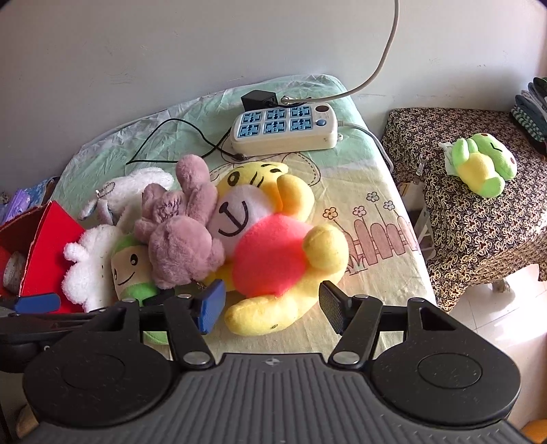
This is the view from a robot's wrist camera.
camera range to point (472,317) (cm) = 71
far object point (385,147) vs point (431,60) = point (385,147)
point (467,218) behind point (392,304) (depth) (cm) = 17
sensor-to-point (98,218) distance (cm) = 32
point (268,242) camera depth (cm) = 23
